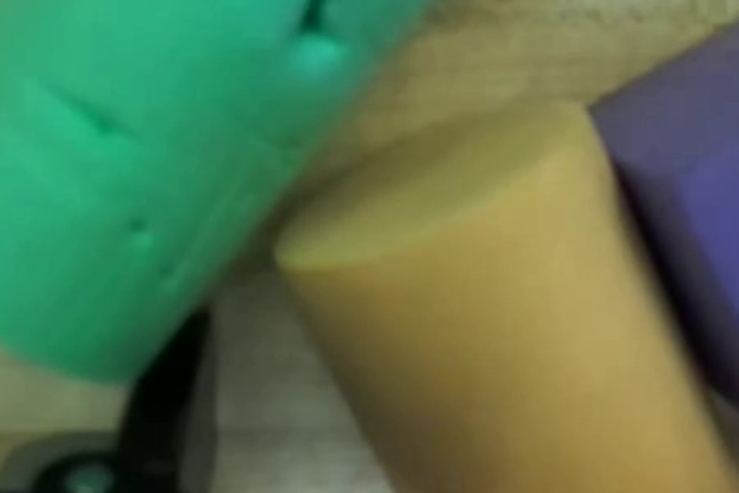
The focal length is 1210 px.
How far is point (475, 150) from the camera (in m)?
0.131
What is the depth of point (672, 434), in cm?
12.1
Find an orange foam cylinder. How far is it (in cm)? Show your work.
Location: (464, 267)
Endpoints: (390, 476), (682, 349)
Span in the image = √((682 - 390)² + (476 - 349)²) = 318 px
True span ≈ 3.3 cm
Distance = focal length × true span / span in the image = 1210 × 3.3 / 318 = 12.6 cm
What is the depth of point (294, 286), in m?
0.126
